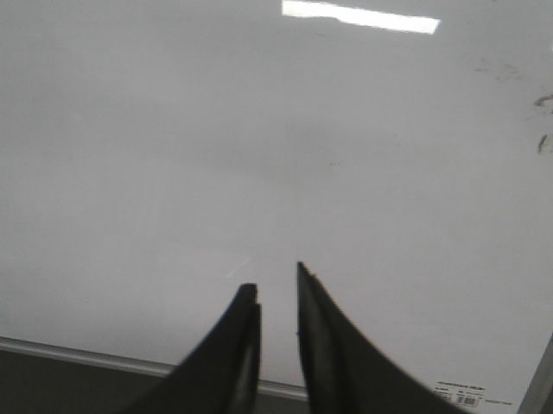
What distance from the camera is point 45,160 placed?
0.376m

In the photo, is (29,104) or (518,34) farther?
(29,104)

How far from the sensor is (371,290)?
0.393 meters

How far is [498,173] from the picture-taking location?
34.4cm

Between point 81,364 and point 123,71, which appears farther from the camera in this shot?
point 81,364

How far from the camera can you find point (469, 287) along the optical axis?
382 mm

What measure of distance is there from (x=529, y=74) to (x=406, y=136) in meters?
0.095

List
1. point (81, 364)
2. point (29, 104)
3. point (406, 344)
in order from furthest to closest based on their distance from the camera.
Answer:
point (81, 364), point (406, 344), point (29, 104)

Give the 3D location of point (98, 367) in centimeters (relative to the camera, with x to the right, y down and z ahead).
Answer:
(-20.5, 20.1, 50.4)

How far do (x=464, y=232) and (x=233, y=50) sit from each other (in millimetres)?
243

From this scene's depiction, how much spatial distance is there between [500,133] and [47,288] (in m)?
0.435

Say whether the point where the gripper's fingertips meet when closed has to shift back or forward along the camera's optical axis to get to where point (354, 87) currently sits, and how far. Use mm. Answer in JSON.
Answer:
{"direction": "forward", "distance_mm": 213}

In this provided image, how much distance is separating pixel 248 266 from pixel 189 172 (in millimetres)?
103

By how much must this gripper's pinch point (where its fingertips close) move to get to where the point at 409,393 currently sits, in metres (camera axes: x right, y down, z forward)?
(0.018, -0.002, -0.052)

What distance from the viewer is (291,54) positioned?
1.066 feet

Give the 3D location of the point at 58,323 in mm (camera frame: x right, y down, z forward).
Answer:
(-223, 132, 445)

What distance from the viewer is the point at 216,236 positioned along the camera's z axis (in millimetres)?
388

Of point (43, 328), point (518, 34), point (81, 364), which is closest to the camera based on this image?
point (518, 34)

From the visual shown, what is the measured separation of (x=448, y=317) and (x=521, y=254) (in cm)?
8.6

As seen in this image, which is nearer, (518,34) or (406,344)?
(518,34)

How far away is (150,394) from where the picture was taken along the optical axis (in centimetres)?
6.7

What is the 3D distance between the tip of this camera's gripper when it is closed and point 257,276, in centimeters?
28.7

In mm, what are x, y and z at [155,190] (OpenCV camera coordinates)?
(-105, -6, 377)

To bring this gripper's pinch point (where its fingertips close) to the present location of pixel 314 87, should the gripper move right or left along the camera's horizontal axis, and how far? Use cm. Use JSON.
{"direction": "right", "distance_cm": 2.9}

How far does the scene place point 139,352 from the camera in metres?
0.451

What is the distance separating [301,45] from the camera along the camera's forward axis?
32.2cm

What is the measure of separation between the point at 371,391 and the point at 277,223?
31.2 centimetres
